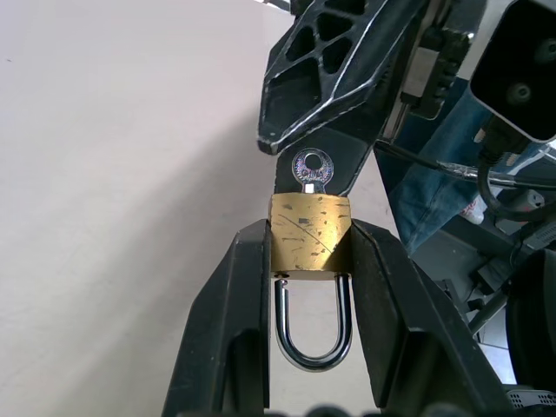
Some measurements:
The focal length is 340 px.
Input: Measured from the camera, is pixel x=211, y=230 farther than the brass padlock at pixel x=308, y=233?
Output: yep
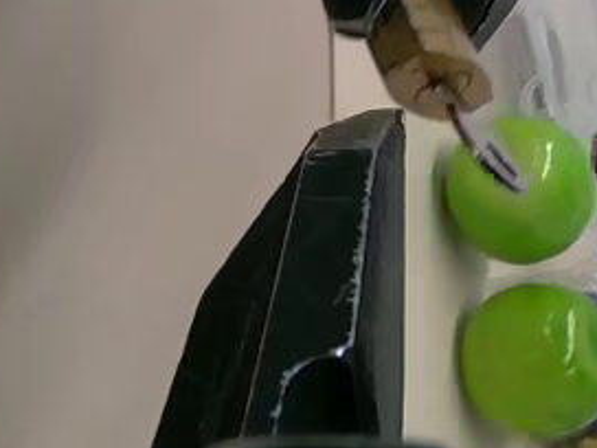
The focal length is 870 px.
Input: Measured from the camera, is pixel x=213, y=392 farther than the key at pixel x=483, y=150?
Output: nope
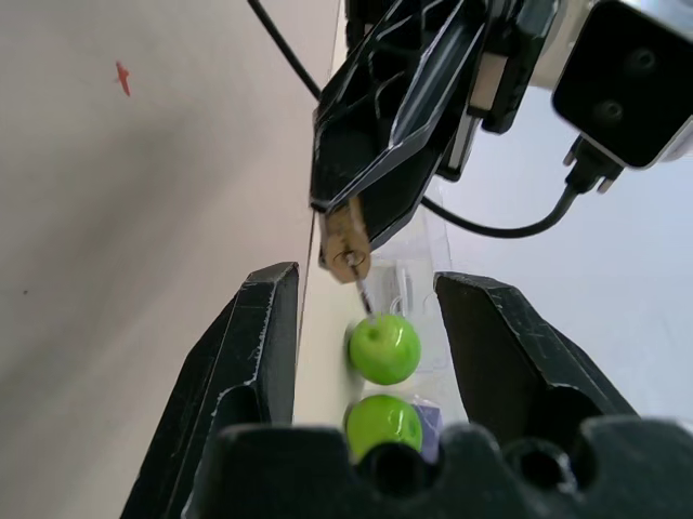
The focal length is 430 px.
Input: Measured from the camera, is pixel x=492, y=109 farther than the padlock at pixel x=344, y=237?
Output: yep
